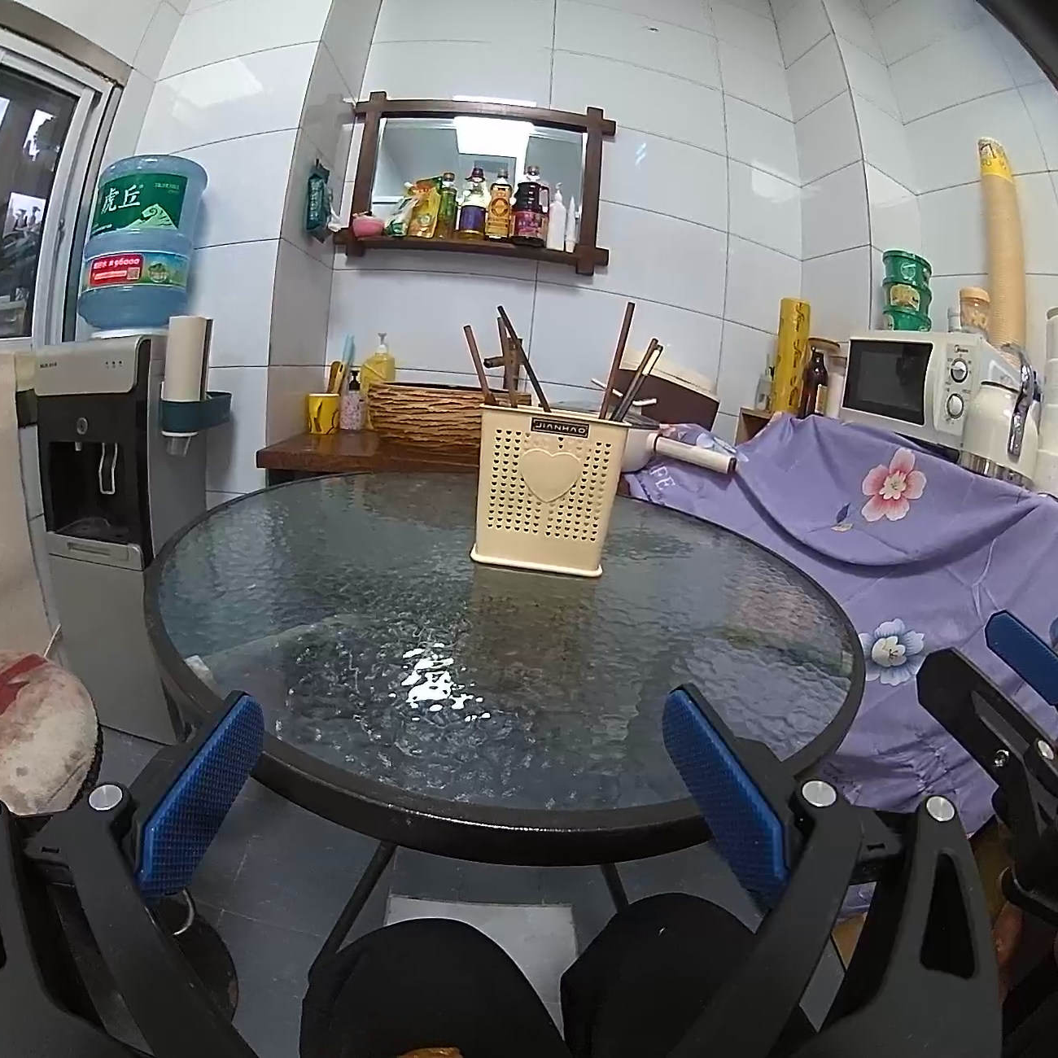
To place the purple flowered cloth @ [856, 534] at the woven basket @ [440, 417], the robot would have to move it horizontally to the left in the image.
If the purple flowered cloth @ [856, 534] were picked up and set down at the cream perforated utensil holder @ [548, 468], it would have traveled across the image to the left.
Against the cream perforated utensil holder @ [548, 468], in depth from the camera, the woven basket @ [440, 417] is farther.
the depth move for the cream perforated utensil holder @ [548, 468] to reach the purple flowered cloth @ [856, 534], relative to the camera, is farther
